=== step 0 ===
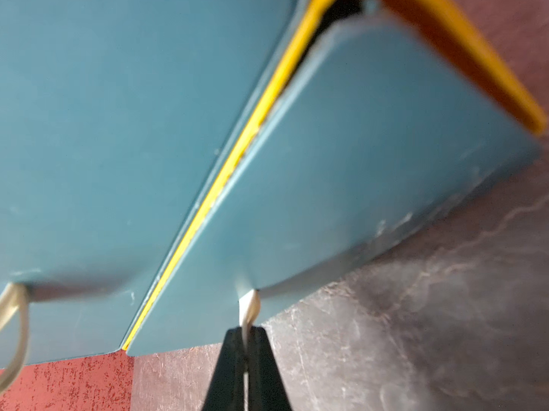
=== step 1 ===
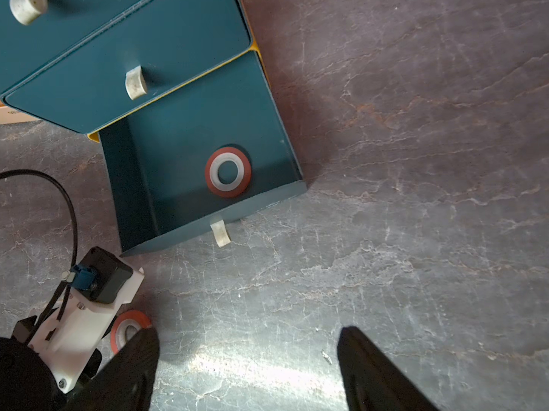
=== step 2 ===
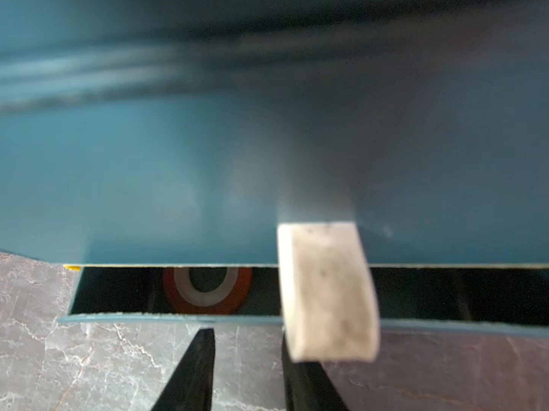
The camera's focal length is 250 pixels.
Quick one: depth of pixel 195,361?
Approximately 0.075 m.

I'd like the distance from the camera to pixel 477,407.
It's roughly 0.137 m from the lens.

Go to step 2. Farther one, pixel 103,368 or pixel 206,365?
The more distant is pixel 103,368.

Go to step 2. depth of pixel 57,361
Somewhere near 0.144 m.

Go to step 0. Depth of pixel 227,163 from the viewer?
Roughly 0.045 m.

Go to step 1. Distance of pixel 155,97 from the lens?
0.221 m or so.

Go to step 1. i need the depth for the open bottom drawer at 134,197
0.271 m or so.

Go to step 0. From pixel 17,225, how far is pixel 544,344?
The distance is about 0.119 m.

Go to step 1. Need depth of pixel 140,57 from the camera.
I'd say 0.178 m.

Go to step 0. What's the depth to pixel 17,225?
The depth is 0.042 m.

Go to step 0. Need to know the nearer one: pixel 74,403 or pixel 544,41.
It looks like pixel 544,41 is nearer.

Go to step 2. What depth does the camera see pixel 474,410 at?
It's roughly 0.137 m from the lens.

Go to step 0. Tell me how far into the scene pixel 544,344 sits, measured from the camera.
0.071 m.

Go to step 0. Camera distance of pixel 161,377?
Approximately 0.344 m.

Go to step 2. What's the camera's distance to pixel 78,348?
The depth is 0.147 m.

